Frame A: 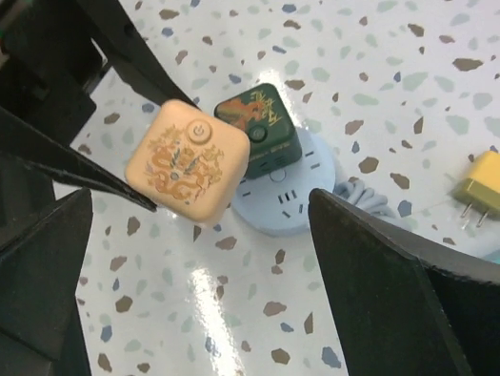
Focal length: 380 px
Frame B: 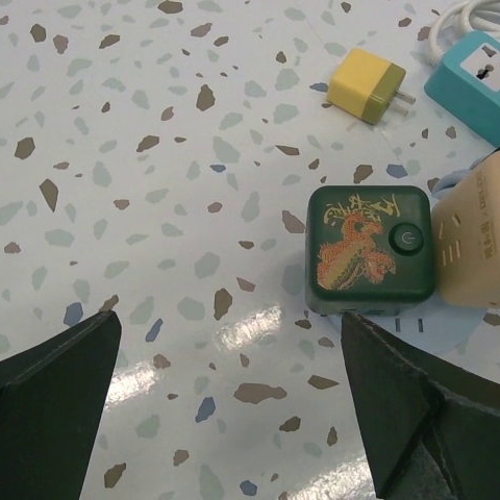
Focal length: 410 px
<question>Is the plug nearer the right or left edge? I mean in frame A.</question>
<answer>Right</answer>
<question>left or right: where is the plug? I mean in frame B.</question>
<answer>Right</answer>
